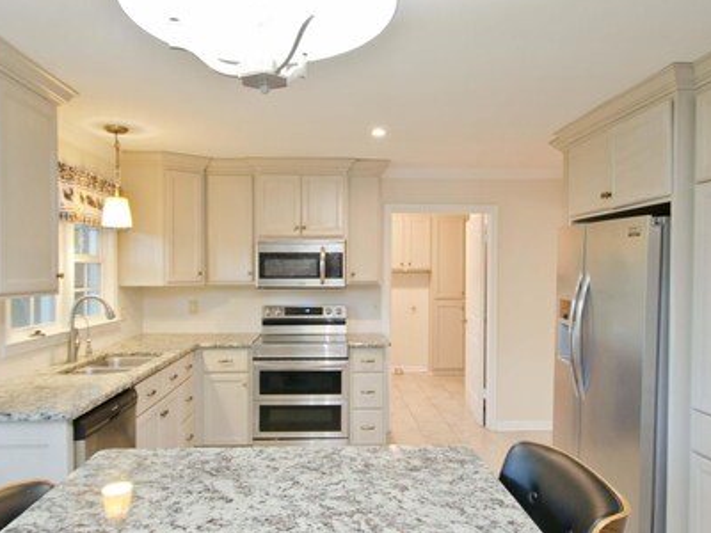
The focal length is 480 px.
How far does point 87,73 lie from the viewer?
2154 millimetres

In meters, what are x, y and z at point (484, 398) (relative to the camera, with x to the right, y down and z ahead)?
(1.18, 1.22, 4.41)

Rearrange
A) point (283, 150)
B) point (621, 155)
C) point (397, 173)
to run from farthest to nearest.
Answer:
point (397, 173)
point (283, 150)
point (621, 155)

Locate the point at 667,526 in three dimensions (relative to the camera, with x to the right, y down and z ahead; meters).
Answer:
(1.41, 1.18, 2.19)

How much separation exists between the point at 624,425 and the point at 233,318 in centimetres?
305

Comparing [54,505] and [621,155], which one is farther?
[621,155]

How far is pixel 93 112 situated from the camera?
2703mm

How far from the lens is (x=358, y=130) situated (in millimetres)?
3080

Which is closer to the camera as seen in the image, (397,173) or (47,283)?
(47,283)

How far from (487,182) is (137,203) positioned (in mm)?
2933

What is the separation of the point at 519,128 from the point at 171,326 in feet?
10.4

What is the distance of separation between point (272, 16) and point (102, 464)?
1290 mm

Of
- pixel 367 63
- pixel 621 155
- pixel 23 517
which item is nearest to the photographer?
pixel 23 517

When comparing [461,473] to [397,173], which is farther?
[397,173]

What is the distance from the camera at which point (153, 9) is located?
3.07 feet

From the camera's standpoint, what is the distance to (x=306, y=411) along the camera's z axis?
146 inches

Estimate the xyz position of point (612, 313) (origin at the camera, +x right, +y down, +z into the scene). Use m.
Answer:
(1.27, 0.23, 2.39)

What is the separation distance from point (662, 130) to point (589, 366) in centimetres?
121

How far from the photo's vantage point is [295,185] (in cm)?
392

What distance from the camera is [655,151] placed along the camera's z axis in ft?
7.38

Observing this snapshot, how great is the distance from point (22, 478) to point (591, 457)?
2.68 metres

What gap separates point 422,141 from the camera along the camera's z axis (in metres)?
3.32

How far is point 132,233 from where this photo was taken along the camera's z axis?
3.64 m
